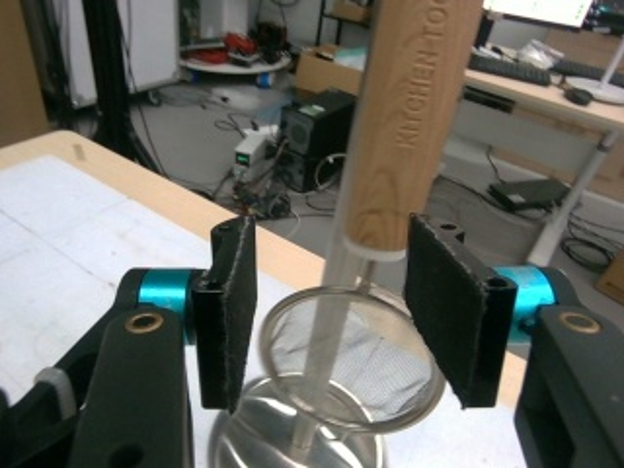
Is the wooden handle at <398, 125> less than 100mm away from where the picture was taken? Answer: No.
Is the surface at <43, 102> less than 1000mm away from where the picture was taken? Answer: No.
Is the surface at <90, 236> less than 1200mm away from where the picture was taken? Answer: Yes.
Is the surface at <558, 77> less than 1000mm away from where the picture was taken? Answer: No.
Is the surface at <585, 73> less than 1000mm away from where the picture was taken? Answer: No.
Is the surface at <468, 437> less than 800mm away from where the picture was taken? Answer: Yes.
